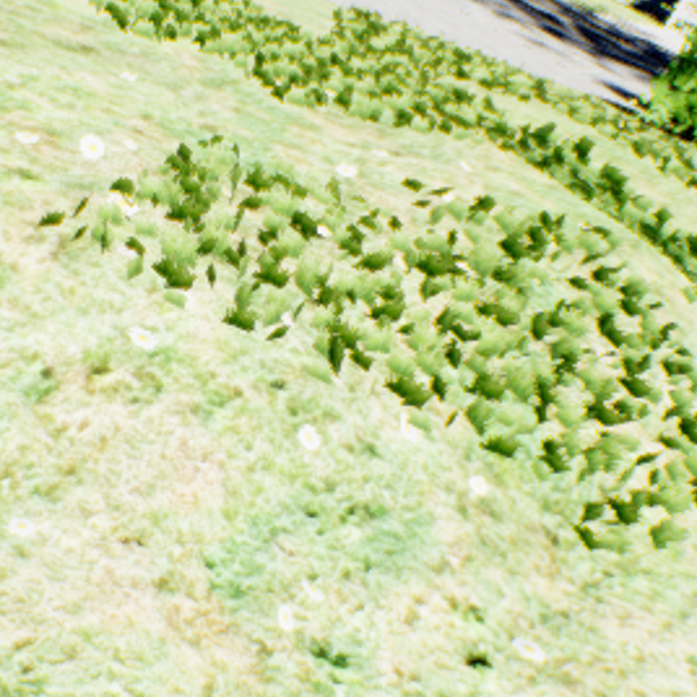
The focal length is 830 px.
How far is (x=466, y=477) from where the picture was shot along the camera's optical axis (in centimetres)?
264

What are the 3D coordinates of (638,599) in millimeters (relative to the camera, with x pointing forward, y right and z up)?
(2847, 867, -782)

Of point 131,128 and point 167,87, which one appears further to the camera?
point 167,87

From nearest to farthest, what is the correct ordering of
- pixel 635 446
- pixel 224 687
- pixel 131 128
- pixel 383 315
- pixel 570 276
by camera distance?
pixel 224 687 < pixel 383 315 < pixel 131 128 < pixel 635 446 < pixel 570 276

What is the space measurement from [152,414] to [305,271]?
0.75 metres

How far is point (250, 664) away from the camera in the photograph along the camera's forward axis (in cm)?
184

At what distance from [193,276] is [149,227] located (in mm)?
307

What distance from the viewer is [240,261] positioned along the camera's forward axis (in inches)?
95.6

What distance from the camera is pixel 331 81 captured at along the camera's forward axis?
4570mm

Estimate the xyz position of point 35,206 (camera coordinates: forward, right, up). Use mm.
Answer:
(2289, -917, 415)

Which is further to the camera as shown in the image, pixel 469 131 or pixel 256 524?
pixel 469 131

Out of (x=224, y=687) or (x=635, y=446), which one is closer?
(x=224, y=687)

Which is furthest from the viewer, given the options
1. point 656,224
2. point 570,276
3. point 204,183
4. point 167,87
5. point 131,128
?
point 656,224

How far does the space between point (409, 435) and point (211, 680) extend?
0.97m

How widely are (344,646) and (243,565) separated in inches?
12.0

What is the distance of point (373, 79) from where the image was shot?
16.2ft

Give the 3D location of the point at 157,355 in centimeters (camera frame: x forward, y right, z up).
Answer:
(218, -52, -2)

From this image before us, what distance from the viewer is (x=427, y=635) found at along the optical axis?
2198 millimetres

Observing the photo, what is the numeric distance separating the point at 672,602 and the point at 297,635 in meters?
1.47

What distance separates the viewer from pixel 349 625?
83.1 inches

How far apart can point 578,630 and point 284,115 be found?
2591mm

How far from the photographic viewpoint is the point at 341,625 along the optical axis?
210 cm

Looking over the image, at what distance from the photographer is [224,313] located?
7.65 feet
